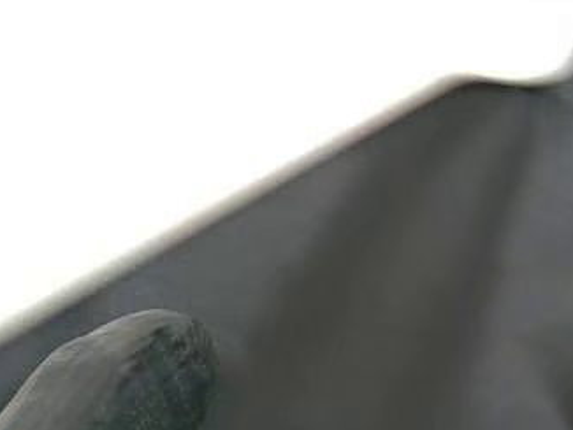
- which is deeper pixel (x=4, y=357) or pixel (x=565, y=232)
= pixel (x=565, y=232)
- which is deeper pixel (x=394, y=297) or pixel (x=176, y=332)
= pixel (x=394, y=297)
- which is deeper pixel (x=271, y=236) or pixel (x=519, y=148)
= pixel (x=519, y=148)
- I'd like the distance from the camera to pixel (x=78, y=411). Report lengths in metres. Just the number.
= 0.070
- Next, the distance between pixel (x=271, y=236) and pixel (x=78, y=411). Report lengths in metres. Just the number.
= 0.080
- How far from pixel (x=4, y=357) is pixel (x=519, y=148)? Report lengths in metres. Just the number.
= 0.124
